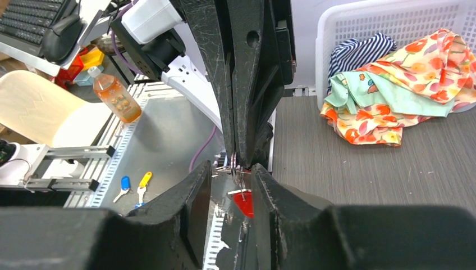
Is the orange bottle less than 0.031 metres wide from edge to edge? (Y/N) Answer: N
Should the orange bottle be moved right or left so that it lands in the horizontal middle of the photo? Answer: right
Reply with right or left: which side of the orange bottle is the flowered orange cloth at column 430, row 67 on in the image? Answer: right
